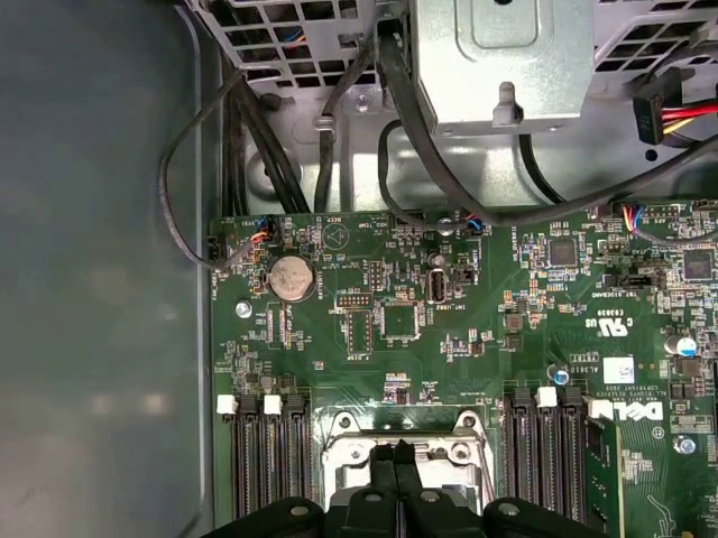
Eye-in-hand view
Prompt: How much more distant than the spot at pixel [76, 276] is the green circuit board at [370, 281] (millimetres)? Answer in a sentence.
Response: Along the optical axis, the green circuit board at [370, 281] is offset behind the spot at pixel [76, 276] by 77 mm.

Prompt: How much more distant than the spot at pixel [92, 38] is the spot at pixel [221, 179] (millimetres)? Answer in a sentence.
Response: Along the optical axis, the spot at pixel [221, 179] is offset behind the spot at pixel [92, 38] by 87 mm.

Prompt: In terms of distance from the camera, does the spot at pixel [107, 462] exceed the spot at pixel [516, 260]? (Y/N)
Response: N.

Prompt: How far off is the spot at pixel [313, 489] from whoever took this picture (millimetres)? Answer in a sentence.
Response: The spot at pixel [313, 489] sits 201 mm from the camera.

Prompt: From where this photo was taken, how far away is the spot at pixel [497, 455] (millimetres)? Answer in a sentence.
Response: The spot at pixel [497, 455] appears at a camera distance of 196 mm.

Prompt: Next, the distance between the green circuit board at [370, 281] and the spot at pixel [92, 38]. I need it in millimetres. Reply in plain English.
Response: Straight-line distance, the green circuit board at [370, 281] to the spot at pixel [92, 38]: 135 mm.

